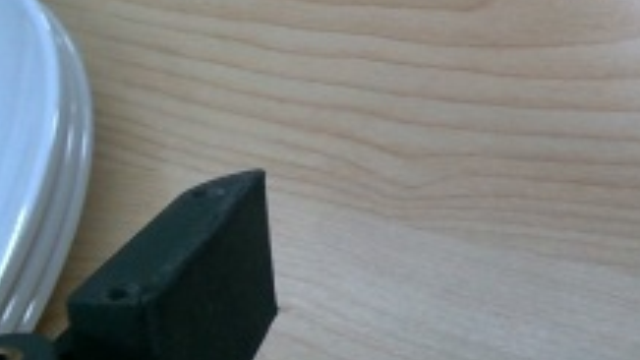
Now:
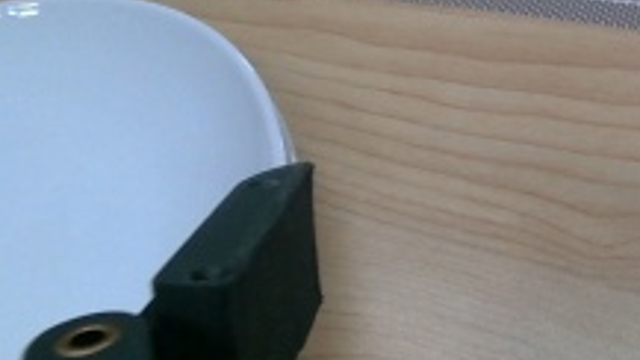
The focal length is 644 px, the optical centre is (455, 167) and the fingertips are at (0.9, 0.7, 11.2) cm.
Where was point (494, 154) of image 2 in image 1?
[312, 98]
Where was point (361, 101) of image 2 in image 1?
[183, 46]
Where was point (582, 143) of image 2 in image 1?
[401, 84]
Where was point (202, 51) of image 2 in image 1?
out of view
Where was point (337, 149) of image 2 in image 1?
[153, 95]
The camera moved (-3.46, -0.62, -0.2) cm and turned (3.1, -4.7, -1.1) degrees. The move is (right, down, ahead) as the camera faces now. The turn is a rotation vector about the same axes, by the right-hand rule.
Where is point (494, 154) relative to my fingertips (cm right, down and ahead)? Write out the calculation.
Match in image 1: (312, 98)
Lens distortion: small
Corrected for the turn = (312, 98) rotated by (-3.1, 4.7, 1.1) degrees = (368, 132)
Disparity in x = 368 − 494 = -126 px
Pixels from centre = 368 − 455 = -87 px
Depth = (focal length × move right − pixels from centre × move ahead) / disparity = (644 × (-3.46) − (-87) × (-0.2)) / (-126) = (-2228.24 − 17.4) / (-126) = -2245.64 / (-126) = 17.8 cm
Right of the camera = (x − centre x) × depth / focal length = (494 − 455) × 17.8 / 644 = 1.1 cm
Down from the camera = (y − centre y) × depth / focal length = (154 − 167) × 17.8 / 644 = -0.4 cm
From the fingertips = (right, down, depth) − fingertips = (1.1, -0.4, 17.8) − (0.9, 0.7, 11.2) = (0.2, -1.1, 6.6) cm
If I closed now, would that point be between the fingertips? no
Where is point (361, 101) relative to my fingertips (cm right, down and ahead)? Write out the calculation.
Match in image 1: (183, 46)
Lens distortion: small
Corrected for the turn = (183, 46) rotated by (-3.1, 4.7, 1.1) degrees = (247, 80)
Disparity in x = 247 − 361 = -114 px
Pixels from centre = 247 − 455 = -208 px
Depth = (focal length × move right − pixels from centre × move ahead) / disparity = (644 × (-3.46) − (-208) × (-0.2)) / (-114) = (-2228.24 − 41.6) / (-114) = -2269.84 / (-114) = 19.9 cm
Right of the camera = (x − centre x) × depth / focal length = (361 − 455) × 19.9 / 644 = -2.9 cm
Down from the camera = (y − centre y) × depth / focal length = (101 − 167) × 19.9 / 644 = -2.0 cm
From the fingertips = (right, down, depth) − fingertips = (-2.9, -2.0, 19.9) − (0.9, 0.7, 11.2) = (-3.8, -2.7, 8.7) cm
If I closed now, would that point be between the fingertips? no
